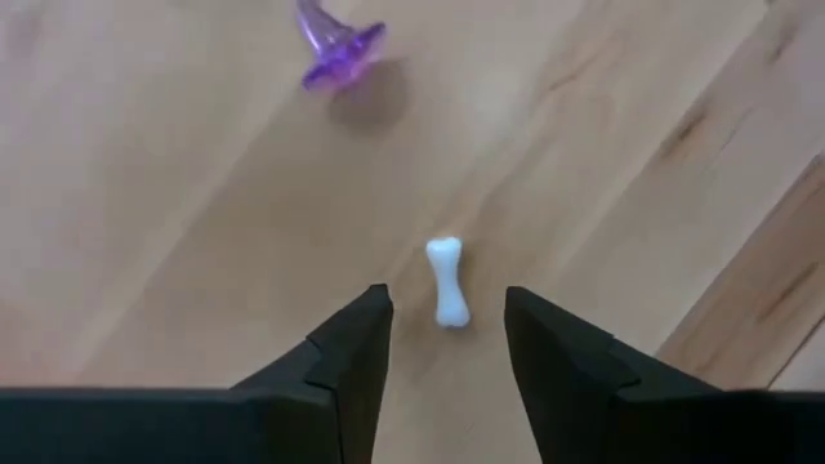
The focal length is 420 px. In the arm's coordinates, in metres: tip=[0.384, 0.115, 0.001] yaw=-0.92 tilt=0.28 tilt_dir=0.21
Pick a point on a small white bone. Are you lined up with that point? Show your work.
Small white bone: at (446, 282)
Where the gripper would land: (447, 299)
Offset right in the image ≈ 0.000 m
Offset up in the image ≈ 0.005 m
Image right, in the arm's axes = (cos(yaw), sin(yaw)) = (cos(-0.92), sin(-0.92)) = (0.606, -0.796)
Image up, in the arm's axes = (-sin(yaw), cos(yaw)) = (0.796, 0.606)
Move = offset right × image right + offset up × image up = 0.000 × (0.606, -0.796) + 0.005 × (0.796, 0.606) = (0.004, 0.003) m
New position = tip + move = (0.384, 0.115) + (0.004, 0.003) = (0.388, 0.118) m
Distance to move = √(0.004² + 0.003²) = 0.005 m
Lined up (within 0.02 m)? 0.005 < 0.02, so yes
